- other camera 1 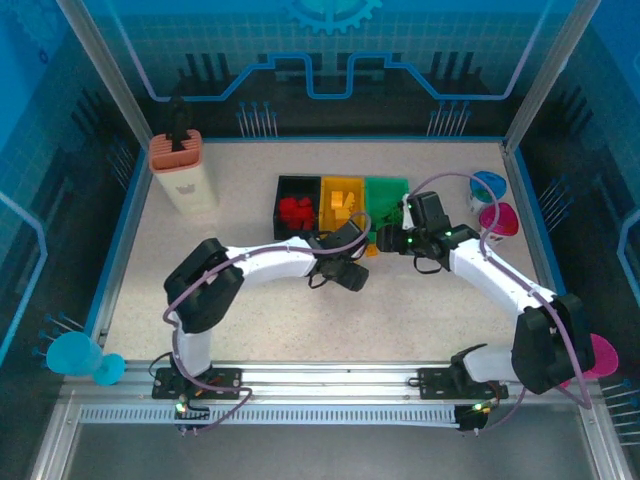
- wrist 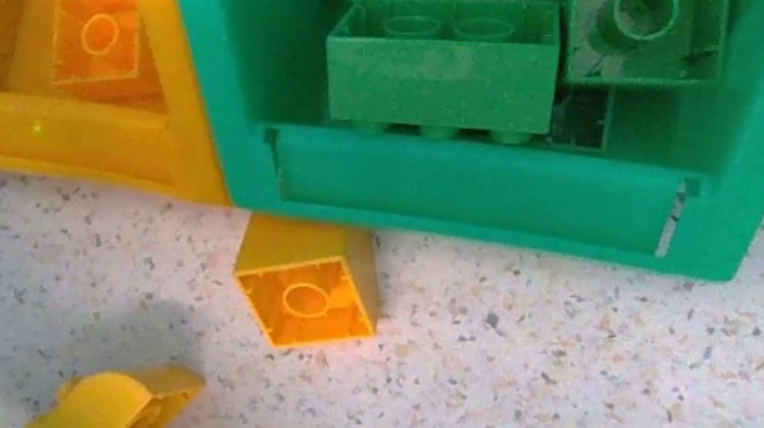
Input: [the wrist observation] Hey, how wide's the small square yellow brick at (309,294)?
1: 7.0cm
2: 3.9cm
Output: 2
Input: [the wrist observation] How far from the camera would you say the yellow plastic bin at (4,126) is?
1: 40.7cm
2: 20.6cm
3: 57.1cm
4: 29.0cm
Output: 2
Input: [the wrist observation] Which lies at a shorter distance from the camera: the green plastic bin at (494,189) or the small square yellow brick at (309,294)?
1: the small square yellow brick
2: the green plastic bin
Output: 2
